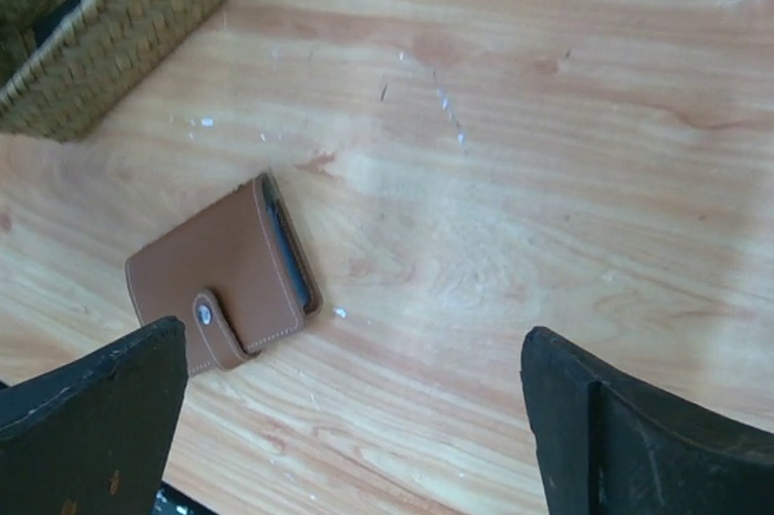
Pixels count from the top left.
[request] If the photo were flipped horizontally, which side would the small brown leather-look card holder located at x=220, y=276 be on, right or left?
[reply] right
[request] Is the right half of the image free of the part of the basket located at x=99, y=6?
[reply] yes
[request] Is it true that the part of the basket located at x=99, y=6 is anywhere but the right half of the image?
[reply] yes
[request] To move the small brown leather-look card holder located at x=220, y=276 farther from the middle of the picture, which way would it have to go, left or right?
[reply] left
